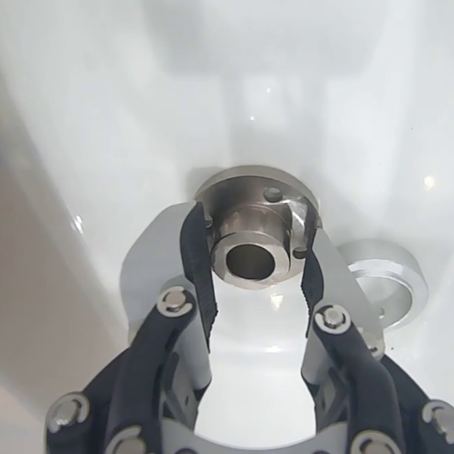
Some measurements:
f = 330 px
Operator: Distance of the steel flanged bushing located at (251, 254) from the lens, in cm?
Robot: 12.4 centimetres.
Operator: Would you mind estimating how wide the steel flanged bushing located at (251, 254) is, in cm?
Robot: 4.1 centimetres.
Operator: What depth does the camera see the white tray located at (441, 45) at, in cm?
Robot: 9.3 centimetres.
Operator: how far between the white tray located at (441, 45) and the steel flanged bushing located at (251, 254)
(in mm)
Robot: 90 millimetres.
